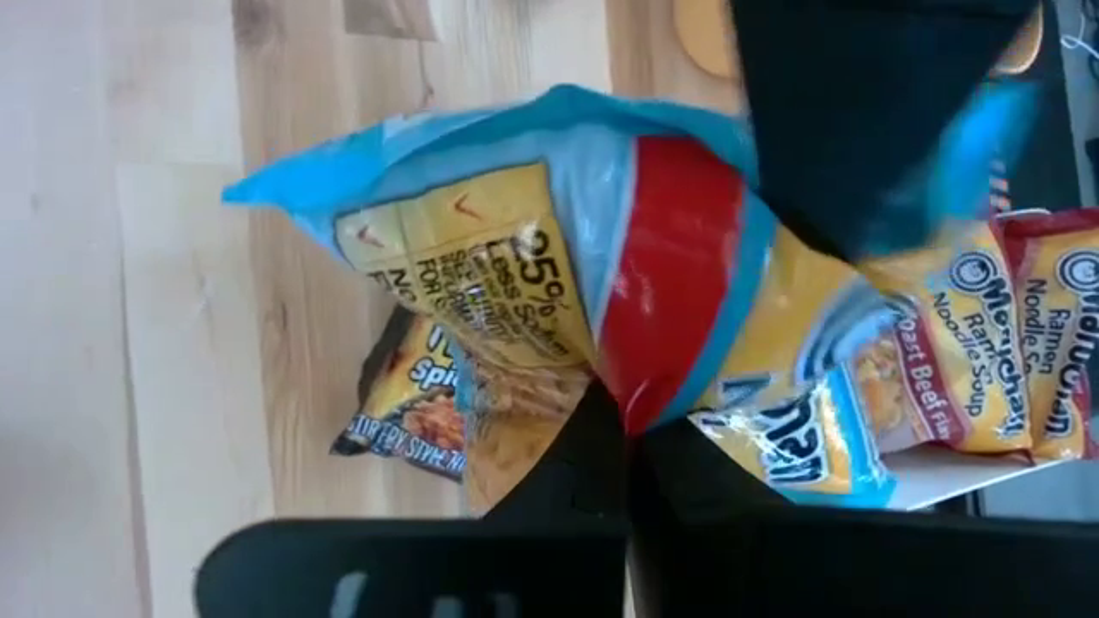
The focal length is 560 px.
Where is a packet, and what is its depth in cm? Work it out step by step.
Location: (1051, 239)
Opposite edges: (1051, 215), (1051, 457)
Apparent size = 457 - 215 = 242 px
Physical size ≈ 12.9 cm
Distance = focal length * physical size / apparent size = 560 * 12.9 / 242 = 29.9 cm
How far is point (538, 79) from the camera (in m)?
0.278
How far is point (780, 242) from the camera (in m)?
0.081
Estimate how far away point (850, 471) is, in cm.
11.5
